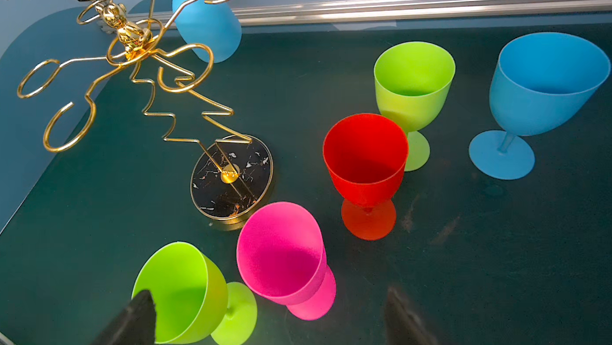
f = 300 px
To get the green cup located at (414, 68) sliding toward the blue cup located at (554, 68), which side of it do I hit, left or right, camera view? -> left
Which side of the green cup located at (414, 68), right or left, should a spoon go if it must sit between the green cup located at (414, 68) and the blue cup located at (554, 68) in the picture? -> right
